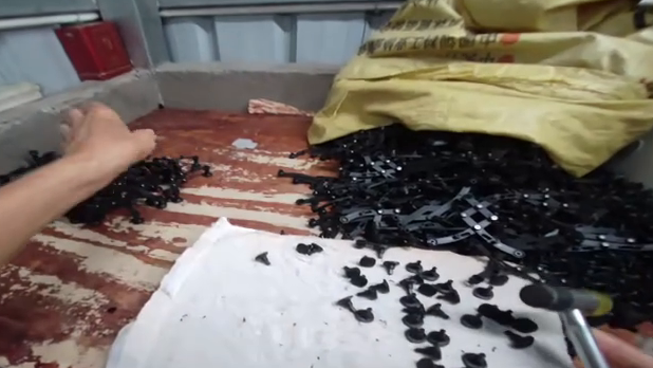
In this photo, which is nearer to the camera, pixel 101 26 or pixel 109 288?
pixel 109 288

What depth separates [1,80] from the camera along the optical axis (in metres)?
0.58

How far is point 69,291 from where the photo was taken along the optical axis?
0.925 ft

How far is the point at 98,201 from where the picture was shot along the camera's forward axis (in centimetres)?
40.0

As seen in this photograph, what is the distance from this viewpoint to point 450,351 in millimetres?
255

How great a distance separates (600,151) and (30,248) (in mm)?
745

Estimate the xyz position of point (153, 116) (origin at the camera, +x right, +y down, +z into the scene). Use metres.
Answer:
(-0.449, -0.228, 0.830)

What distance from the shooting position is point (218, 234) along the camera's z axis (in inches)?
14.21

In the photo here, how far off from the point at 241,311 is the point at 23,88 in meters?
0.71

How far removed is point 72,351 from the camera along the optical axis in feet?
0.72

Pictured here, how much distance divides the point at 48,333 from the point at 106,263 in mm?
113

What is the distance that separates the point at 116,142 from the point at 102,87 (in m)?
0.61

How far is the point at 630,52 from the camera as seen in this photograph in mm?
494

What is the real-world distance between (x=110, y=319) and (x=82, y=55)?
78.1cm

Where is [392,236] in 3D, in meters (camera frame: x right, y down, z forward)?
(0.068, 0.078, 0.372)

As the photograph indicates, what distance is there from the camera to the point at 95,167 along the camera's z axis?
0.22 metres

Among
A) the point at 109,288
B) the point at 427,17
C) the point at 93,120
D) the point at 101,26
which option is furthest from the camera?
the point at 101,26

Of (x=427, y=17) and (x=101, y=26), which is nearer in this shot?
(x=427, y=17)

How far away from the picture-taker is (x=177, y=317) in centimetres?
25.0

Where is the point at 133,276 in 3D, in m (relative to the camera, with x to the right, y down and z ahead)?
(-0.212, 0.133, 0.312)

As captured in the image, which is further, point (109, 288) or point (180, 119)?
point (180, 119)

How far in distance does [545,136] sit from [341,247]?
0.31 meters

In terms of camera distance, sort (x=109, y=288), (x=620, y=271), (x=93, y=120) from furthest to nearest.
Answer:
1. (x=620, y=271)
2. (x=109, y=288)
3. (x=93, y=120)
